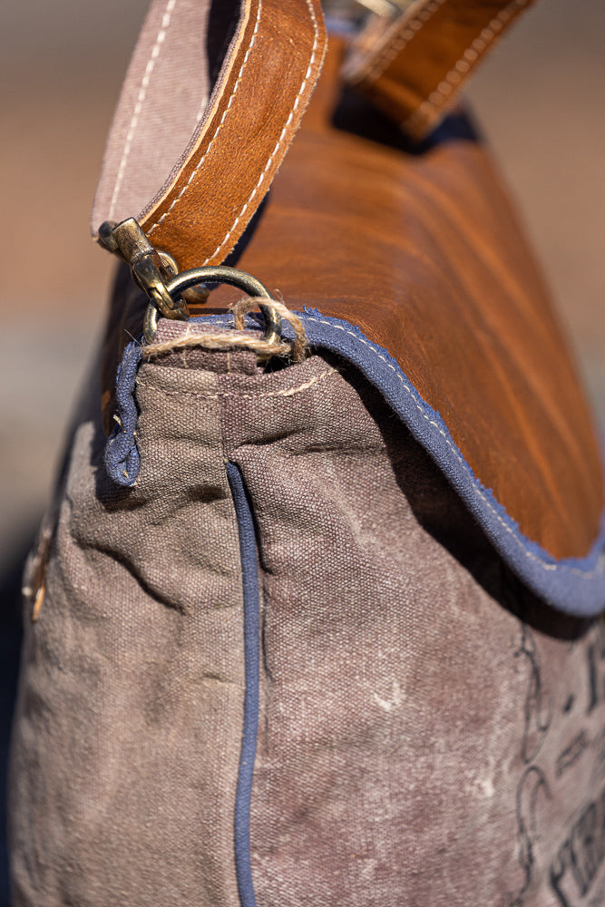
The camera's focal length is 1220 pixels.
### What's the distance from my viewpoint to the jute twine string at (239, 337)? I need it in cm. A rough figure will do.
Close to 32 centimetres.

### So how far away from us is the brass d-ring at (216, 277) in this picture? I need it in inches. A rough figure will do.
Around 13 inches.

